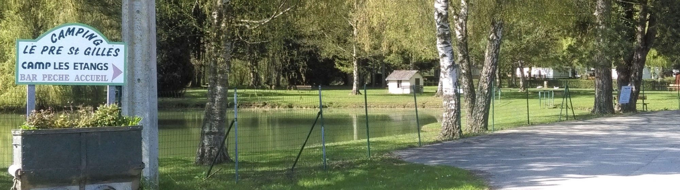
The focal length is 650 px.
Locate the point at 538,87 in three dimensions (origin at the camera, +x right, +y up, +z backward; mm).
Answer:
(20767, 799, -67750)

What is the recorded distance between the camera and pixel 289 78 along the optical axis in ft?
212

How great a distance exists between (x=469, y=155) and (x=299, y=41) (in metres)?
32.5

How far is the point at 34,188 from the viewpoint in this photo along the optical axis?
307 inches

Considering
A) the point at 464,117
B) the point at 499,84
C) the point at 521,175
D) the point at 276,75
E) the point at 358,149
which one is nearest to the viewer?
the point at 521,175

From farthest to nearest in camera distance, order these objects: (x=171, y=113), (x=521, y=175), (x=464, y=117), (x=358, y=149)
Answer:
(x=464, y=117) → (x=171, y=113) → (x=358, y=149) → (x=521, y=175)

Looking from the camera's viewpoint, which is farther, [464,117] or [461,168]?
[464,117]

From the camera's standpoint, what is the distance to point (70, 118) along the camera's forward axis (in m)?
8.81

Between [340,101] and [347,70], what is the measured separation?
33812mm

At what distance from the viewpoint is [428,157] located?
44.1 feet

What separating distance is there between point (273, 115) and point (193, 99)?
16.5 m

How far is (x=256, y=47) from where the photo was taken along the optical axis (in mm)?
17828

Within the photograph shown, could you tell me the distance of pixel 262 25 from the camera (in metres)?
13.2

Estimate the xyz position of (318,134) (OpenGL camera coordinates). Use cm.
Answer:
(-77, -143, -2327)

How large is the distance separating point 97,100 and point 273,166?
7620 mm

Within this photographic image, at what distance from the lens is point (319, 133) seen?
23625mm

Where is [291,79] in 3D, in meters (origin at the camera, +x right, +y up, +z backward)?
(-4.97, 1.63, -67.00)

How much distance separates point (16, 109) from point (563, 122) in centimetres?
1703

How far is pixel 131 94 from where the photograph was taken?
31.1ft

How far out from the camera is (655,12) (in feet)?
86.2

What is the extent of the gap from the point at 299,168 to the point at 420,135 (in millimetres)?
6362

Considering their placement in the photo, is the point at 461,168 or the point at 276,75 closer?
the point at 461,168

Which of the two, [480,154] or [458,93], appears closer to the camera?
[480,154]
